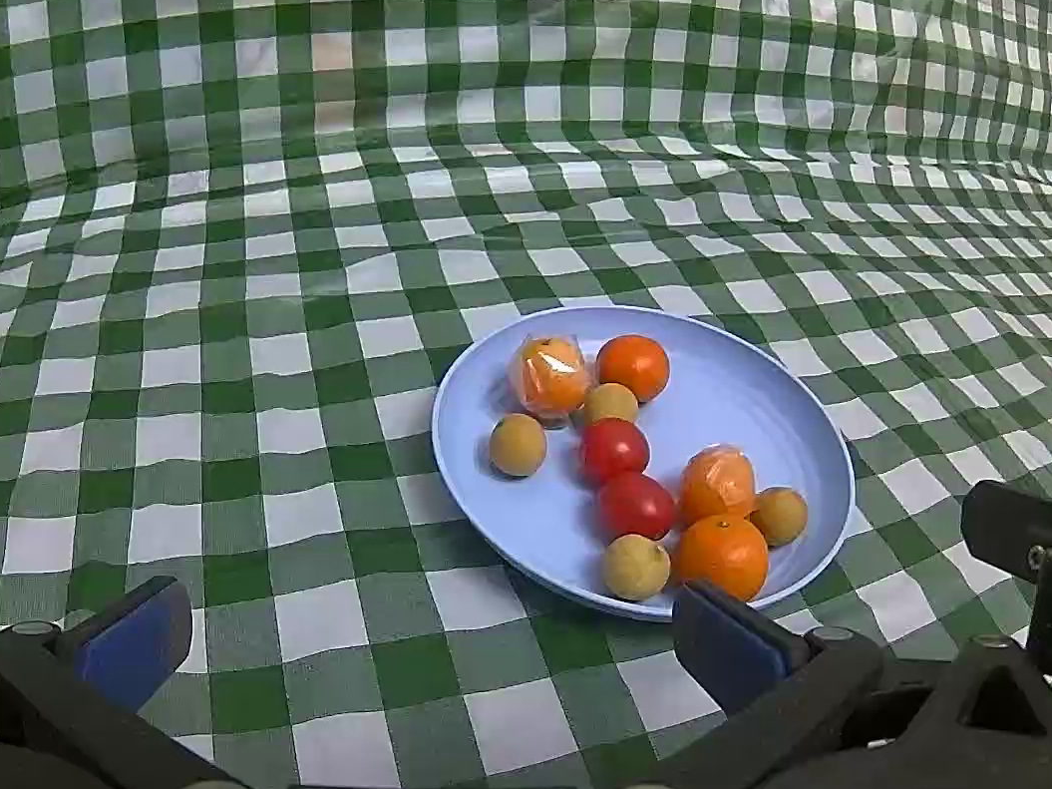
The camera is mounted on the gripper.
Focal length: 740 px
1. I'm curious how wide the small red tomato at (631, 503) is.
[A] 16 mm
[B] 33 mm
B
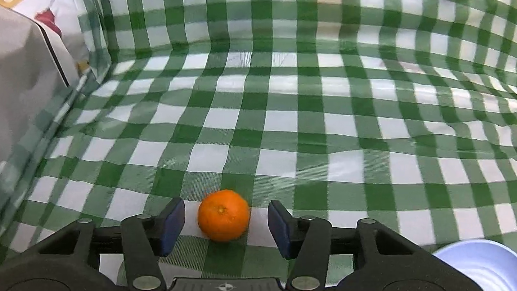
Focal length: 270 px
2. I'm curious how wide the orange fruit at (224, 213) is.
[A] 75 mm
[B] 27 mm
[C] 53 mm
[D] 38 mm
D
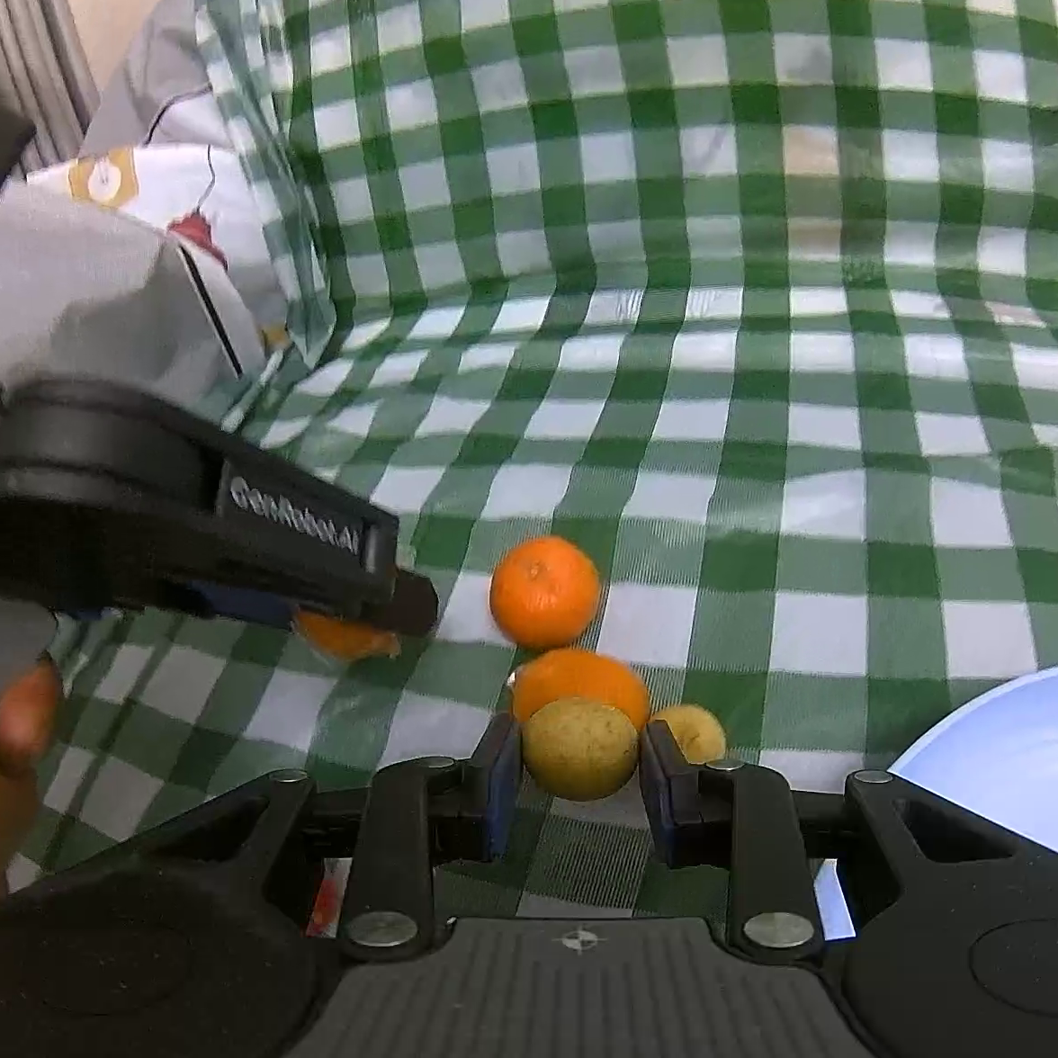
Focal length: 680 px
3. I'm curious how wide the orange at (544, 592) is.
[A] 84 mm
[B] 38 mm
B
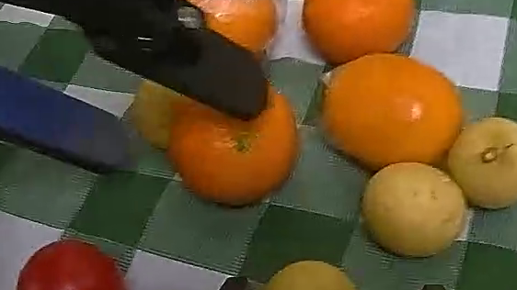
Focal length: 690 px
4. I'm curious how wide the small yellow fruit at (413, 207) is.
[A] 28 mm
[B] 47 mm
A
